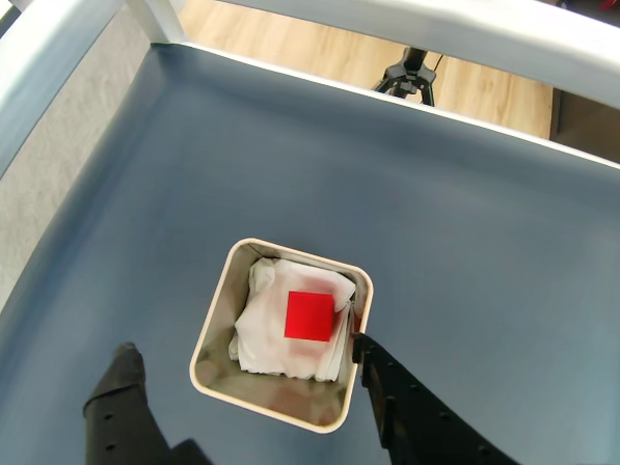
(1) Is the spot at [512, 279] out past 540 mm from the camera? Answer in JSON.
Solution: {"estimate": false}
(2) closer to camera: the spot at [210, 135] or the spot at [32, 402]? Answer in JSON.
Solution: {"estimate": "spot at [32, 402]"}
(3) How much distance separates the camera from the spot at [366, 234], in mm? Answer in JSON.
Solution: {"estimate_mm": 242}
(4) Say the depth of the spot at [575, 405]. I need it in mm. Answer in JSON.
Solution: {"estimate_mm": 197}
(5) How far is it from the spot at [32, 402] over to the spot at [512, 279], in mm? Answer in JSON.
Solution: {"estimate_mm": 261}
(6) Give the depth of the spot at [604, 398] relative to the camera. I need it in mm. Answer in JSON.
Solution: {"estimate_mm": 195}
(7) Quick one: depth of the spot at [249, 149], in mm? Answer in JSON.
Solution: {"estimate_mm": 265}
